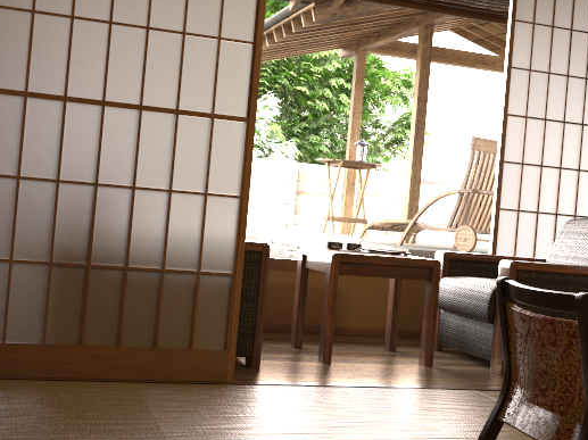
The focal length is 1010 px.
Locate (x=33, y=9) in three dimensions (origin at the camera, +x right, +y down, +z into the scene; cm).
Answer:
(-92, -74, 365)

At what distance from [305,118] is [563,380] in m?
17.1

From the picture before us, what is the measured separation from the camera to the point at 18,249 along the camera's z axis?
22.0 feet

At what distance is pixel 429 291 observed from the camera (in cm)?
468

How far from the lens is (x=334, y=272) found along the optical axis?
453 centimetres

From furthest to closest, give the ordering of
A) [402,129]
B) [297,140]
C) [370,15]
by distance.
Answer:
[402,129] → [297,140] → [370,15]

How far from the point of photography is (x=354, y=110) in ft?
34.5

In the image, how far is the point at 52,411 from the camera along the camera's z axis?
3.15 meters

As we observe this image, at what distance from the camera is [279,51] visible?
9948 mm

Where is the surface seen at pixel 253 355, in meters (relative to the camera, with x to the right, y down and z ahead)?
(-0.17, 0.56, 4.23)

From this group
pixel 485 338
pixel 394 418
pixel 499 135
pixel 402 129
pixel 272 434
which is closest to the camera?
pixel 272 434

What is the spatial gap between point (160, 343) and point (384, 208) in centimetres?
618

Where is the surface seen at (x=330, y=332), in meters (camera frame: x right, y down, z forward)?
(0.17, 0.51, 4.53)

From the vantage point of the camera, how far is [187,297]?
6459 mm

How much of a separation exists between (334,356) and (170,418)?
1749mm

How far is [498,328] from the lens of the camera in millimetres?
4611

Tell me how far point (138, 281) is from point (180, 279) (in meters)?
0.26

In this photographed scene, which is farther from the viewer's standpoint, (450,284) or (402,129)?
(402,129)

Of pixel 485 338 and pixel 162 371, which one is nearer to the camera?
pixel 162 371

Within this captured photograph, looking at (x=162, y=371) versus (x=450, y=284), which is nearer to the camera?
(x=162, y=371)

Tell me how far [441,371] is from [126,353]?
1.53m

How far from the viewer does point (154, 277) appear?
647cm

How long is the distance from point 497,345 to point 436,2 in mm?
2274
